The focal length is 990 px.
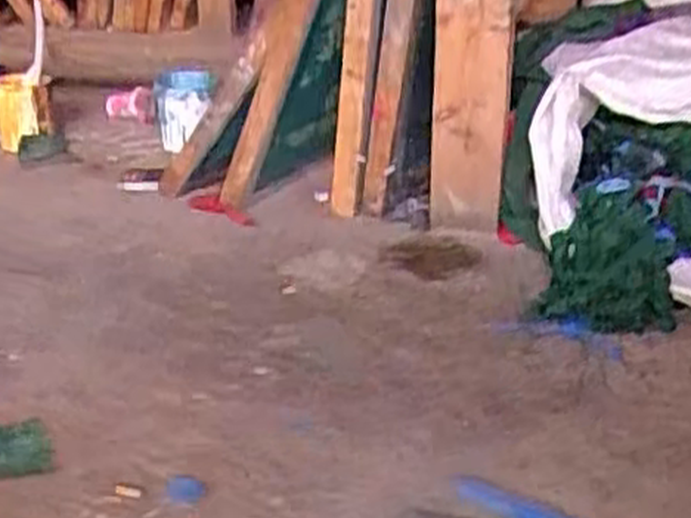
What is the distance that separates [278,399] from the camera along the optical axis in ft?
3.492

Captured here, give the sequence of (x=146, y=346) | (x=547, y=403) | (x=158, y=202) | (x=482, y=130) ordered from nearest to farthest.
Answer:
1. (x=547, y=403)
2. (x=146, y=346)
3. (x=482, y=130)
4. (x=158, y=202)

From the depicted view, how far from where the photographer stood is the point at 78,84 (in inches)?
87.58

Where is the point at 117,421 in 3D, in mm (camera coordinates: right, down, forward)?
(-233, 166, 993)

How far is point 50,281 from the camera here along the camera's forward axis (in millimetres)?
1329

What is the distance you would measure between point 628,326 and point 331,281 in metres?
0.372

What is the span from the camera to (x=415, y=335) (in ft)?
3.784

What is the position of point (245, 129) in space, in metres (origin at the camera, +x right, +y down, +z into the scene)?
(-0.158, -0.203, 1.568)

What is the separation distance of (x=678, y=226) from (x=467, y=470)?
1.750 feet

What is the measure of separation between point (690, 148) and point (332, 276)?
1.560ft

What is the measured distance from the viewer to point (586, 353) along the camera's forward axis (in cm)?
112.5

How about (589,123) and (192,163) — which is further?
(192,163)

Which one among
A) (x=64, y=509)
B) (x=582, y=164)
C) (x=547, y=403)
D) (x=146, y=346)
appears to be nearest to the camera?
(x=64, y=509)

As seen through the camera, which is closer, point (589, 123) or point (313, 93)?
point (589, 123)

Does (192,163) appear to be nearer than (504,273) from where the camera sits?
No

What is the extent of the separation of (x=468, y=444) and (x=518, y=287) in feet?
1.262

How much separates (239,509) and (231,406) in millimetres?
189

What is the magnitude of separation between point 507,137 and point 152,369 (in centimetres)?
65.6

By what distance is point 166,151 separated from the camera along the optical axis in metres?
1.897

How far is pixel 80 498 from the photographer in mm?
863

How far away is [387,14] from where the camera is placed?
1.446m

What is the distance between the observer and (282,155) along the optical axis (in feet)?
5.126

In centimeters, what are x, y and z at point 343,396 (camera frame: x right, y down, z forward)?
(-0.3, 14.9, 107.5)
